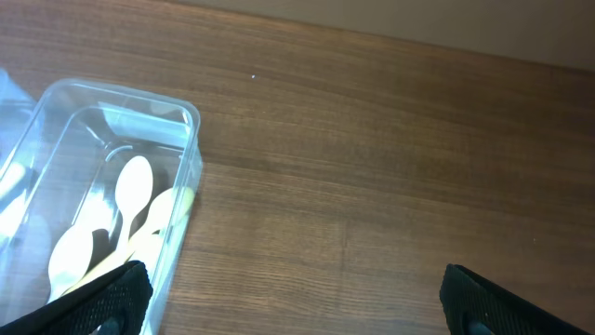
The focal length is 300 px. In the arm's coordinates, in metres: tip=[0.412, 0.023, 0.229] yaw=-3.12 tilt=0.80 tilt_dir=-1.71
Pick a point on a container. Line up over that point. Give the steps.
Container: at (110, 122)
Where the gripper would land: (257, 279)
Offset right in the image ≈ -0.162 m
Offset up in the image ≈ 0.151 m
Image right, in the arm's axes = (cos(yaw), sin(yaw)) = (cos(-3.12), sin(-3.12)) = (-1.000, -0.022)
Image up, in the arm's axes = (-sin(yaw), cos(yaw)) = (0.022, -1.000)
Move = offset right × image right + offset up × image up = -0.162 × (-1.000, -0.022) + 0.151 × (0.022, -1.000) = (0.165, -0.147) m
New position = tip + move = (0.412, 0.023) + (0.165, -0.147) = (0.577, -0.124) m
Distance to move = √(0.165² + (-0.147)²) = 0.221 m
Lined up before moving (within 0.02 m)? 0.221 ≥ 0.02, so no
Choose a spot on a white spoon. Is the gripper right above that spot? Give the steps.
White spoon: at (135, 180)
Where the gripper would land: (257, 279)
Offset right in the image ≈ -0.134 m
Offset up in the image ≈ 0.097 m
Image right, in the arm's axes = (cos(yaw), sin(yaw)) = (cos(-3.12), sin(-3.12)) = (-1.000, -0.022)
Image up, in the arm's axes = (-sin(yaw), cos(yaw)) = (0.022, -1.000)
Move = offset right × image right + offset up × image up = -0.134 × (-1.000, -0.022) + 0.097 × (0.022, -1.000) = (0.136, -0.094) m
New position = tip + move = (0.412, 0.023) + (0.136, -0.094) = (0.548, -0.071) m
Distance to move = √(0.136² + (-0.094)²) = 0.165 m
Lined up (within 0.02 m)? 0.165 ≥ 0.02, so no
